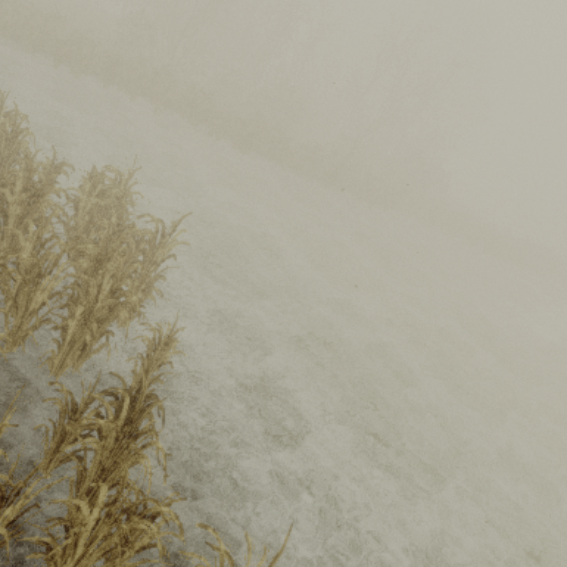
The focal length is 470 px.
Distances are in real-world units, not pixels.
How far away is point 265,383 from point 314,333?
10.3 ft

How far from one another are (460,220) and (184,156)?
22545 millimetres

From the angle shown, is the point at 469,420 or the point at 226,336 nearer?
the point at 226,336

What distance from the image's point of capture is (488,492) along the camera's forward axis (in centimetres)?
1085

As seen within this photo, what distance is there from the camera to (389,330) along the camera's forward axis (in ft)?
49.5

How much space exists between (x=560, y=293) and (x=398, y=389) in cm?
3353

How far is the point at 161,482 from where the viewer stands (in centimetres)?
612

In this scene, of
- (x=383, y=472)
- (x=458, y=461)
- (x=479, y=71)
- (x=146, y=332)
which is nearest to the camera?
(x=146, y=332)

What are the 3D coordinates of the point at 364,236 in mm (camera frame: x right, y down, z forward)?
(3629, -2353, 22834)

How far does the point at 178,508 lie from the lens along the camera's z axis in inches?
236

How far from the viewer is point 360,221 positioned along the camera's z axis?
979 inches

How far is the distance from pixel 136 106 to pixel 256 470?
18.2 meters

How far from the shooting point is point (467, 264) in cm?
3079

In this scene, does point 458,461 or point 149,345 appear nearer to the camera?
point 149,345

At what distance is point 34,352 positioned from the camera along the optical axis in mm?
6359

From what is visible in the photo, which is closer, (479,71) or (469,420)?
(469,420)

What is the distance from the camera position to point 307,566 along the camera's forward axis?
6575 millimetres

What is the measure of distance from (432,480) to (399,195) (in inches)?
875

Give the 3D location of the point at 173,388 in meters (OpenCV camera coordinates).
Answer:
(-1.79, 1.61, 7.54)

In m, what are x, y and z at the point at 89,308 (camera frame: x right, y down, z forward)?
(-2.48, 0.31, 5.76)

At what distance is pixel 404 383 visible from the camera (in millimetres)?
12704

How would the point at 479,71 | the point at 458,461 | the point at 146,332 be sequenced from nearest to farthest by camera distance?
the point at 146,332 < the point at 458,461 < the point at 479,71
